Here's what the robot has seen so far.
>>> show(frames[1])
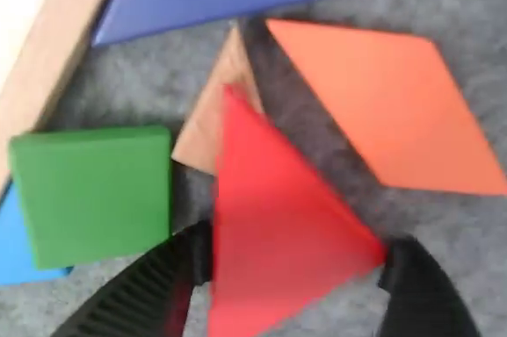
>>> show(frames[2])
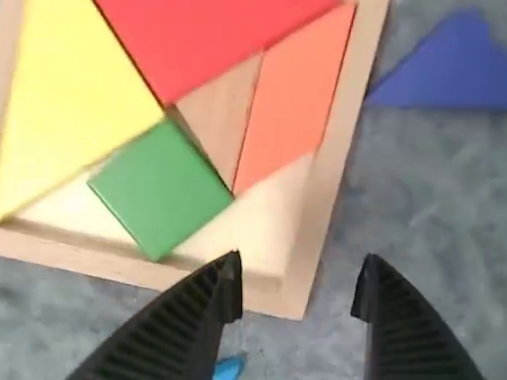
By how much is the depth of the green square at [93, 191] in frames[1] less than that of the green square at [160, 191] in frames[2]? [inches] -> 2.1
